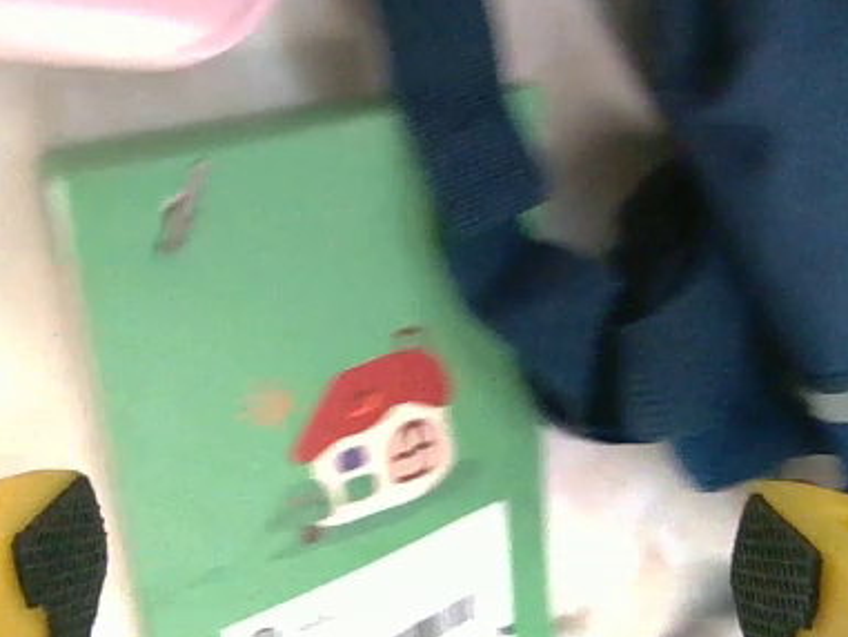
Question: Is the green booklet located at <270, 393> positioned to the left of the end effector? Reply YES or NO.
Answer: YES

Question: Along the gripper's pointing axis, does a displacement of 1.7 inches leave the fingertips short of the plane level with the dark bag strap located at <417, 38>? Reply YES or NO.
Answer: YES

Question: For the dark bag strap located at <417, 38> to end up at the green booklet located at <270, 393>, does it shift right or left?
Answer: left

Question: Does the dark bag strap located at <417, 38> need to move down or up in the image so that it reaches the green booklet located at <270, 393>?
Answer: down

